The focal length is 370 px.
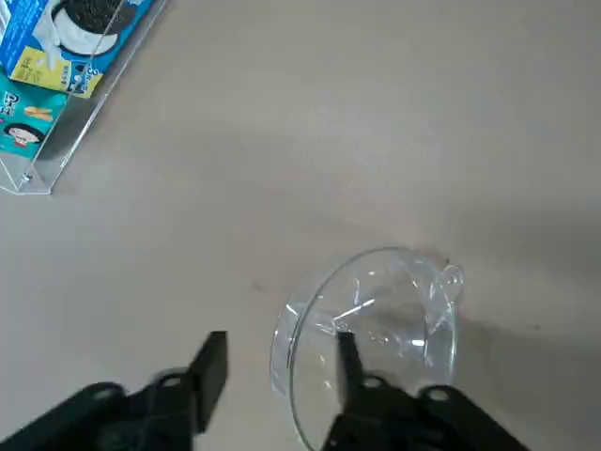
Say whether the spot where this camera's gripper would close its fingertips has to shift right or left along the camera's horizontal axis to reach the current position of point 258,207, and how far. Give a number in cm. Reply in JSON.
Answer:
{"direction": "left", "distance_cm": 2.4}

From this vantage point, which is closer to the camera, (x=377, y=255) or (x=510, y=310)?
(x=510, y=310)

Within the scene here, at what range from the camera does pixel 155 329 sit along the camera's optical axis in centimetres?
33.6

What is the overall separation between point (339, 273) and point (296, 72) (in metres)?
0.139

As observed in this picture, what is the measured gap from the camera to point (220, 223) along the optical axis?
0.288 m

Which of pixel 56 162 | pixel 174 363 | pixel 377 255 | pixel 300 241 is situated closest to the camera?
pixel 377 255

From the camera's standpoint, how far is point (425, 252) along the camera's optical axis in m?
0.221

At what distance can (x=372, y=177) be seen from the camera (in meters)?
0.230

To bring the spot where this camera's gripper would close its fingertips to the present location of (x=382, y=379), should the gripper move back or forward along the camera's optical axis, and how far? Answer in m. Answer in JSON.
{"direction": "back", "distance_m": 0.049}

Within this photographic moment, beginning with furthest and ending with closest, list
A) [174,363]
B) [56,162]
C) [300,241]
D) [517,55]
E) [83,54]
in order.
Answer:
[56,162]
[174,363]
[83,54]
[300,241]
[517,55]

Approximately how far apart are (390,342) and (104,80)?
322mm

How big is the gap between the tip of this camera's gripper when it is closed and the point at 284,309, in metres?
0.115

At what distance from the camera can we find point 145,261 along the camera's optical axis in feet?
1.087

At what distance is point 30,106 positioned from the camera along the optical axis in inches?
11.85

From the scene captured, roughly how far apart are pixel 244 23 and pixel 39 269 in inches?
14.02

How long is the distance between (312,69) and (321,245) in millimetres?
117

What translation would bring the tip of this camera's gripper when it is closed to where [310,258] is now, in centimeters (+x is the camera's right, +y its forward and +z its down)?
(1.4, 10.0, -3.1)

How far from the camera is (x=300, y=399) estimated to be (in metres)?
0.267

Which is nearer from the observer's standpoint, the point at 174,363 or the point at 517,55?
the point at 517,55

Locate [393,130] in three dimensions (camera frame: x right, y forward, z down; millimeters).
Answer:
(56, 221, -61)

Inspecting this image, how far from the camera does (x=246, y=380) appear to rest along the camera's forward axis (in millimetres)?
294

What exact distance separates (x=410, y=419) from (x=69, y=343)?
42.4cm

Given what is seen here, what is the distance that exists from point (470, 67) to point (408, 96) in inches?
1.39

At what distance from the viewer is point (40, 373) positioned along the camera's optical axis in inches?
17.16

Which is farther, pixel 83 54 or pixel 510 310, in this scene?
pixel 83 54

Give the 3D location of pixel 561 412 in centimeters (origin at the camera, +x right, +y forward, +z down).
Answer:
(14.2, 19.8, 10.0)

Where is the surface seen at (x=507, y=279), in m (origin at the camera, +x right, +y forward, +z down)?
(0.115, 0.203, 0.027)
